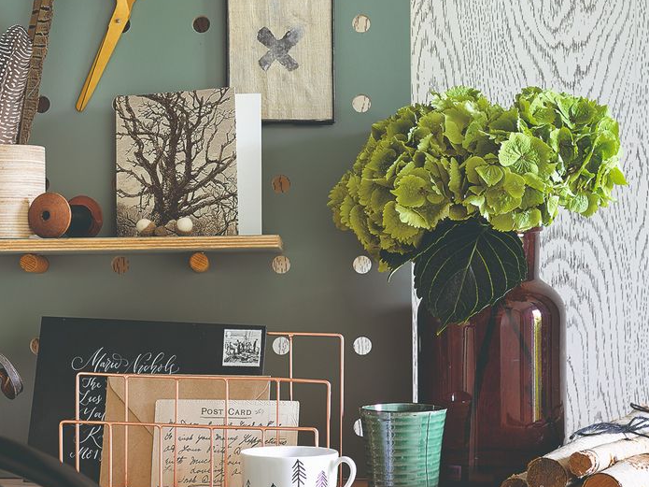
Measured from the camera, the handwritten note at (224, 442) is 1.40 metres away.
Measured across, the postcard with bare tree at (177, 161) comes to 0.12 metres.
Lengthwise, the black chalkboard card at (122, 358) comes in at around 0.25 metres.
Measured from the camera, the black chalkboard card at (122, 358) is 1.49 metres away.
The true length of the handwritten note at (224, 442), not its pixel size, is 0.15 metres.
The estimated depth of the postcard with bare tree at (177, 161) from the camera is 1.53 metres.
